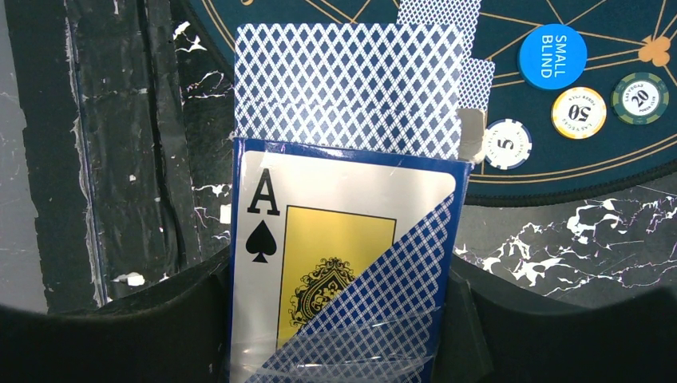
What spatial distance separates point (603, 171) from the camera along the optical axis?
0.886ft

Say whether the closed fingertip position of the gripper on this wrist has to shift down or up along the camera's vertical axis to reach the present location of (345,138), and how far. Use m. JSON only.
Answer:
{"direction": "up", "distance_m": 0.035}

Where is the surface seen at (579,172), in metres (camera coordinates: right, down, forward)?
(0.190, -0.018, 0.271)

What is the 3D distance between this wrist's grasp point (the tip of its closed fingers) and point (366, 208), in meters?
0.057

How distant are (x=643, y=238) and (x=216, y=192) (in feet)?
1.151

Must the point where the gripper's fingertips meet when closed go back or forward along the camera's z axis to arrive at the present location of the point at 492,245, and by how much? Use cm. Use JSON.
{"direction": "forward", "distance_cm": 13.3}

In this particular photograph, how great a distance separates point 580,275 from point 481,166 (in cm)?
12.1

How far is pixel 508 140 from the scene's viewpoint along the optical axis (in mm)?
272

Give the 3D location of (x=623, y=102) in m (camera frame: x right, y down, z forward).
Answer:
(0.220, -0.071, 0.264)

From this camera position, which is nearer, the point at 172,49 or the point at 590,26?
the point at 590,26

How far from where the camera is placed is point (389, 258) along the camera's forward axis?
97 mm

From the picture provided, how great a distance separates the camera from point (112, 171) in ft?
1.005

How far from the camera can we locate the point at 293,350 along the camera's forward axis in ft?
0.335

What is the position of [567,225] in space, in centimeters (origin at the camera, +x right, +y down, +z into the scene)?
(18.4, 2.5, 27.7)

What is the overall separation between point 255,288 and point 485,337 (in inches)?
2.47

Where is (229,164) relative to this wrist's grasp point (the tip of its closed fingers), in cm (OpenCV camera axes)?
(-9.2, -4.5, 14.7)

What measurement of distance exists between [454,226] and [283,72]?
0.063 meters

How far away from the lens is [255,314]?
0.102 meters

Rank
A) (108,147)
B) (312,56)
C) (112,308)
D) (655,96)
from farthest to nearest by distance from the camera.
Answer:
1. (108,147)
2. (655,96)
3. (312,56)
4. (112,308)

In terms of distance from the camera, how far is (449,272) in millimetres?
96

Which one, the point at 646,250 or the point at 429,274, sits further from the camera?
the point at 646,250

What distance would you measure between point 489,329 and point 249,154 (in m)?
0.073

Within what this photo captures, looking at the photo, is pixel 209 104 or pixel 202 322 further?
pixel 209 104

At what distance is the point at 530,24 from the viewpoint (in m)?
0.269

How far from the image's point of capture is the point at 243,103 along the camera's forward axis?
9.9 centimetres

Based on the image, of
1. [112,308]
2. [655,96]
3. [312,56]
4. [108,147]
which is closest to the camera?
[112,308]

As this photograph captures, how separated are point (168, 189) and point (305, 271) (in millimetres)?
250
